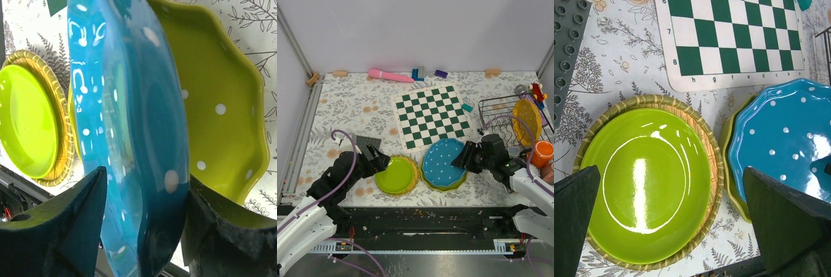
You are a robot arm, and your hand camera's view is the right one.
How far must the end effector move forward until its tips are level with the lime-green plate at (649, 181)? approximately 0.052 meters
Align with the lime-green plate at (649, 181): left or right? left
